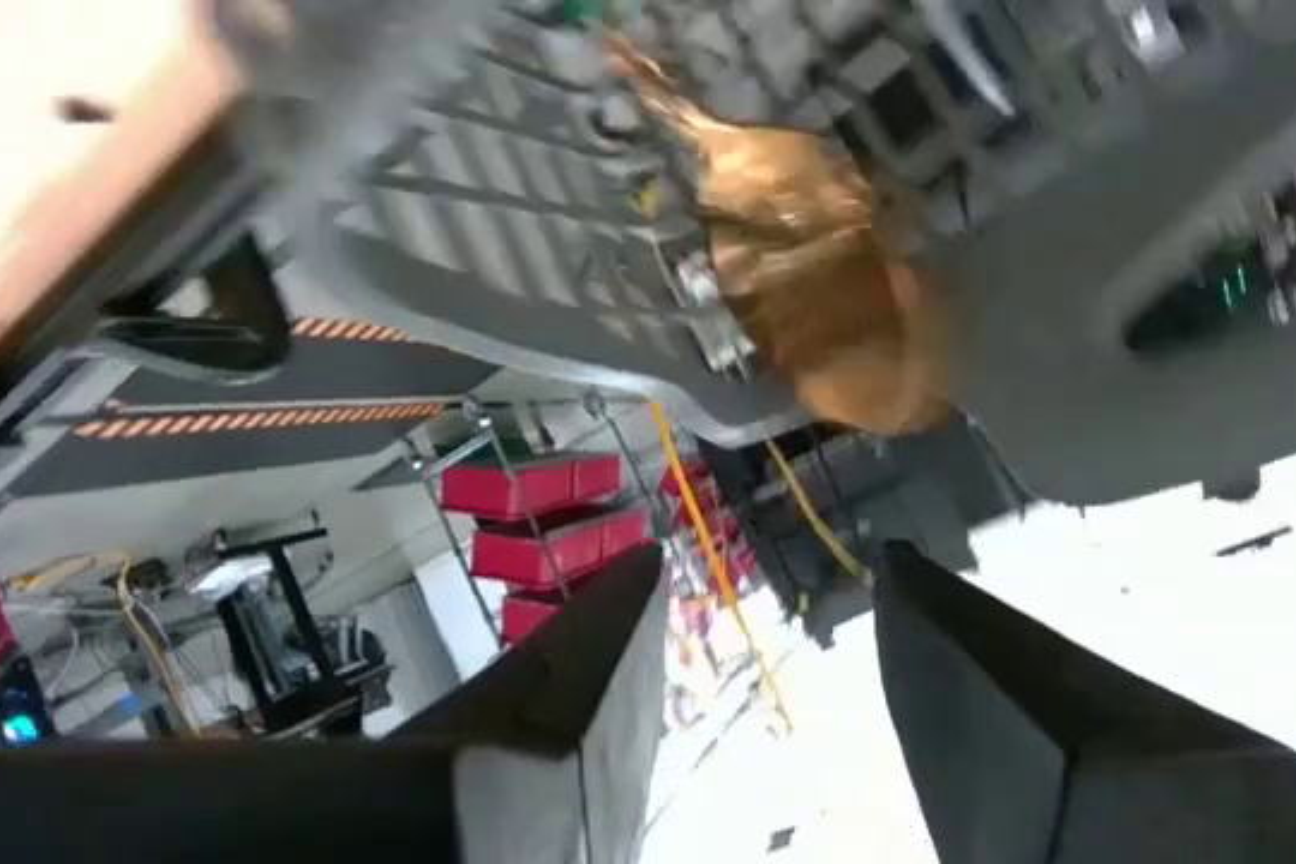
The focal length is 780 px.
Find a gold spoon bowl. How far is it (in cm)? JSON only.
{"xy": [819, 286], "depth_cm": 15.3}
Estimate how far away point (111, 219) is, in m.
0.247
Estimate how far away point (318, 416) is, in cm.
270.5
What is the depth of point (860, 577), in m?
2.420
